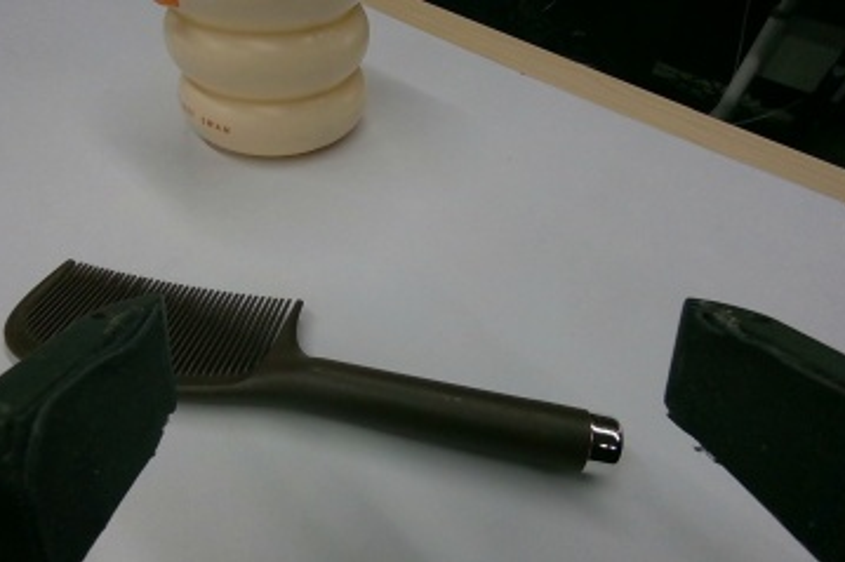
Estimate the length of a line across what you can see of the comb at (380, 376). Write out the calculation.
True span ≈ 21.5 cm
Endpoints: (16, 305), (619, 423)
Span in pixels = √((619 - 16)² + (423 - 305)²) = 614 px
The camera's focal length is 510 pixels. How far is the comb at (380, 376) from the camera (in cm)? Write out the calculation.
Depth = focal length × true span / span in pixels = 510 × 21.5 / 614 = 17.9 cm
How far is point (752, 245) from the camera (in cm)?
23.9
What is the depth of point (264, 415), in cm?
17.0
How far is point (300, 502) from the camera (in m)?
0.151
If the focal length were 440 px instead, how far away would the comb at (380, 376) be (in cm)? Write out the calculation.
Depth = focal length × true span / span in pixels = 440 × 21.5 / 614 = 15.4 cm
